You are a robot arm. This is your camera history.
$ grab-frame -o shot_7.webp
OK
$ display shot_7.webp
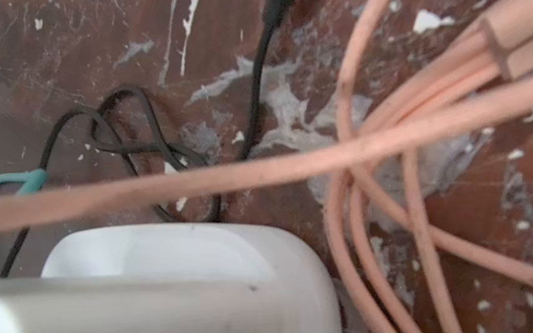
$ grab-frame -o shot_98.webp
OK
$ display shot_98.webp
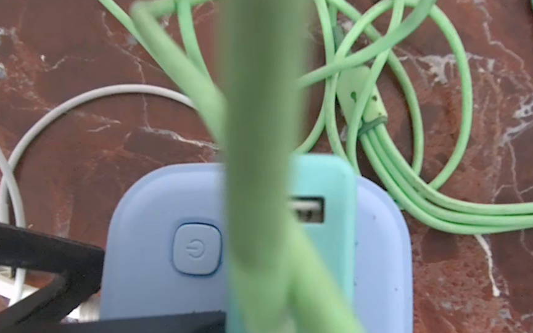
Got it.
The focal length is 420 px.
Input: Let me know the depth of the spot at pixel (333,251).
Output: Approx. 73 mm.
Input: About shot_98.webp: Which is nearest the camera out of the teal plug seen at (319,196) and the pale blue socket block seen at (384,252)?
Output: The teal plug.
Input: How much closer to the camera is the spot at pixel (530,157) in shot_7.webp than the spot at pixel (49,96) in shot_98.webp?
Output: 88 mm.
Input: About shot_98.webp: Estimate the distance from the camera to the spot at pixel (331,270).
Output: Approx. 72 mm.
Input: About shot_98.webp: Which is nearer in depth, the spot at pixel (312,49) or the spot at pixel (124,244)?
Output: The spot at pixel (124,244).
